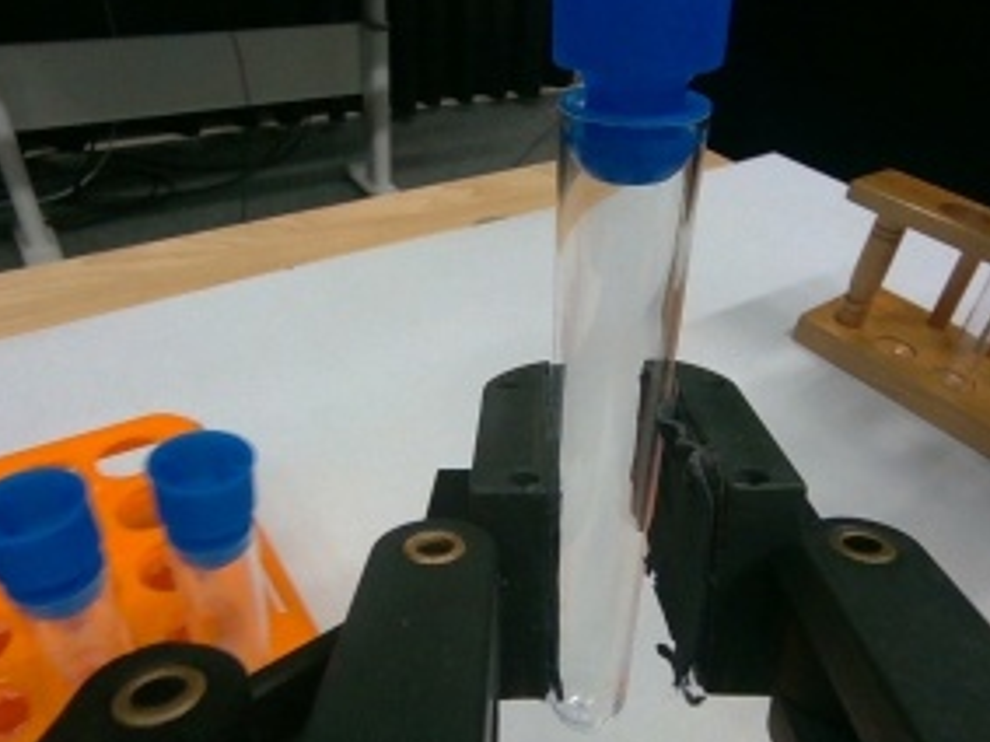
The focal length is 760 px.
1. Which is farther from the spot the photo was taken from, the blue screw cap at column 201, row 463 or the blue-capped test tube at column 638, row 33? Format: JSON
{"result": "blue screw cap"}
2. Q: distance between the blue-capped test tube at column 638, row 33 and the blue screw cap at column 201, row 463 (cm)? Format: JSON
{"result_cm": 9.6}
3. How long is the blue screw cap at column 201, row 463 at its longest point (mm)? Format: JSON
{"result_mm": 22}
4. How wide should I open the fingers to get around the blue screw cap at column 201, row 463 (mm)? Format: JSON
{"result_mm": 14}
